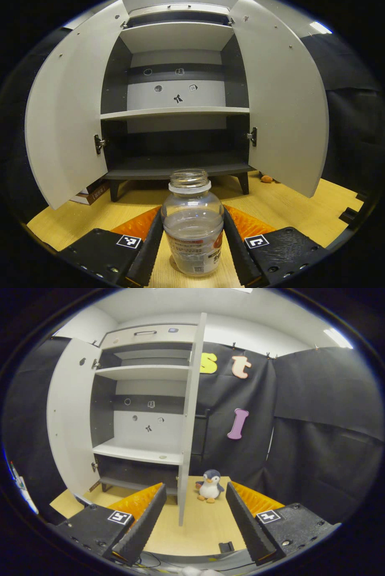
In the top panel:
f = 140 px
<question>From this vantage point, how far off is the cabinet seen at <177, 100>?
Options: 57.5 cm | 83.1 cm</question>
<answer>57.5 cm</answer>
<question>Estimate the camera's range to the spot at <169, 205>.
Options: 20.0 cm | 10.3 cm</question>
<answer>10.3 cm</answer>
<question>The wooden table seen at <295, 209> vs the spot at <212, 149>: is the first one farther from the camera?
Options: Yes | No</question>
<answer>No</answer>
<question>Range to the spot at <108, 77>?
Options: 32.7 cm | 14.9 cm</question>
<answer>32.7 cm</answer>
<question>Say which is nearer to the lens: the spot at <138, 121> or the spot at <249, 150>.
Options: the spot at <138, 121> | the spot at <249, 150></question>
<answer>the spot at <249, 150></answer>
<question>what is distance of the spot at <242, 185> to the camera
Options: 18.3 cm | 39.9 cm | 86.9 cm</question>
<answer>39.9 cm</answer>
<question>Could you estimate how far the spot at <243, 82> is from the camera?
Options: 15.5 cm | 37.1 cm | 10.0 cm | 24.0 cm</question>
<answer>37.1 cm</answer>
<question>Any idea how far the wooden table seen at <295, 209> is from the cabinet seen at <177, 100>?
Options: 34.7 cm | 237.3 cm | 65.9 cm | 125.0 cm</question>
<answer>65.9 cm</answer>
